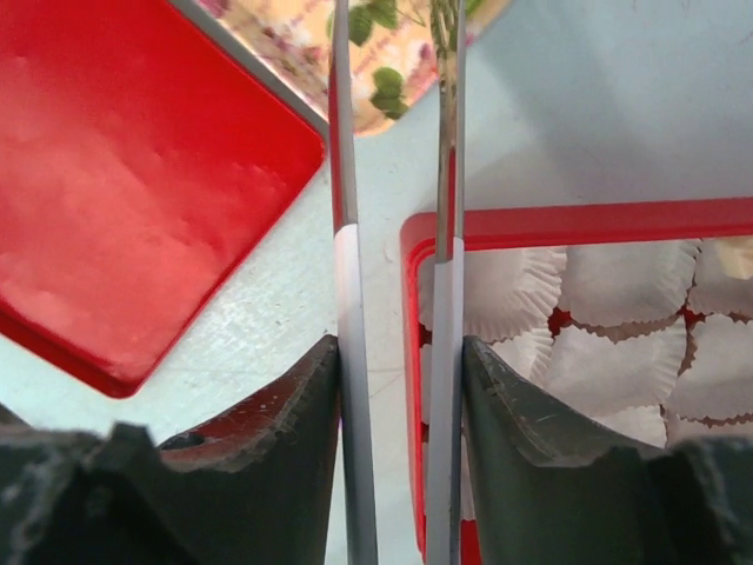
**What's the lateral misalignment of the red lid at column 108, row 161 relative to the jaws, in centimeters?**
Should be 15.1 centimeters to the left.

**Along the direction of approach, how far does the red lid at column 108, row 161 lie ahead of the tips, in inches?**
The red lid at column 108, row 161 is 5.2 inches ahead.

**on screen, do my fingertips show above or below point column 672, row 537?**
In the photo, the fingertips are above point column 672, row 537.

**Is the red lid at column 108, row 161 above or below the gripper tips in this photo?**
In the photo, the red lid at column 108, row 161 is above the gripper tips.

